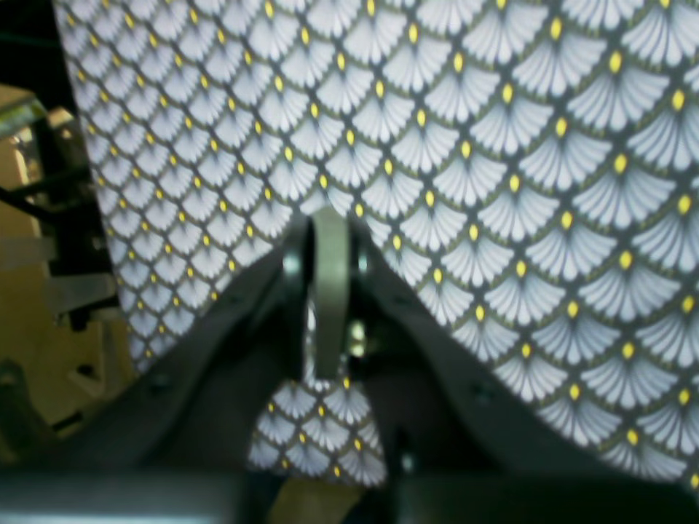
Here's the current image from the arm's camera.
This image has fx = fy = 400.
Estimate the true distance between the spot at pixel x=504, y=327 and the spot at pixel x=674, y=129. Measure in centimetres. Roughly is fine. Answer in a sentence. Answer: Between the spot at pixel x=504, y=327 and the spot at pixel x=674, y=129, the distance is 10cm.
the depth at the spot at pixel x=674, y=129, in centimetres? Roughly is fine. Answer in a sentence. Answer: Along the camera's viewing axis, the spot at pixel x=674, y=129 is 16cm out.
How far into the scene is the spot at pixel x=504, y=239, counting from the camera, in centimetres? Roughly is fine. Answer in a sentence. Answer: Along the camera's viewing axis, the spot at pixel x=504, y=239 is 19cm out.
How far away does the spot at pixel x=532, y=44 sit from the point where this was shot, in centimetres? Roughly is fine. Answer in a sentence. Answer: The spot at pixel x=532, y=44 sits 18cm from the camera.
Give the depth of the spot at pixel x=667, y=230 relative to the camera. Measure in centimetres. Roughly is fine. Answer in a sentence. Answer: In this image, the depth of the spot at pixel x=667, y=230 is roughly 17cm.
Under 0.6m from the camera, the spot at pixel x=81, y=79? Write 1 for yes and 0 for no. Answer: 1
